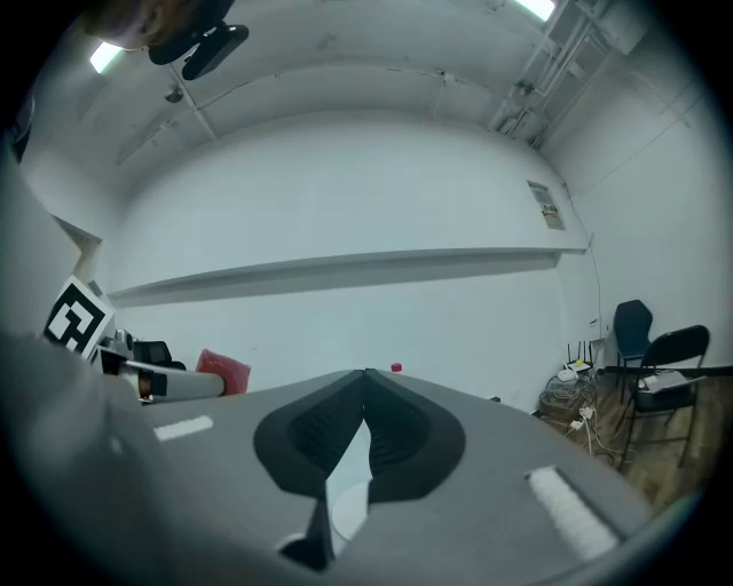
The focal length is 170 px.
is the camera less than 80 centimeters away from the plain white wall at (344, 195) no
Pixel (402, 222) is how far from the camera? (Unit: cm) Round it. about 101 centimeters
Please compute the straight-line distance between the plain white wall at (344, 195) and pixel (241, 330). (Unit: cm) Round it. about 112 centimeters
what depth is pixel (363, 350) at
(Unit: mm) about 1002 millimeters
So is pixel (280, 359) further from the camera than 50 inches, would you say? no
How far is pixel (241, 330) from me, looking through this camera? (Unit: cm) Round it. about 99 centimeters
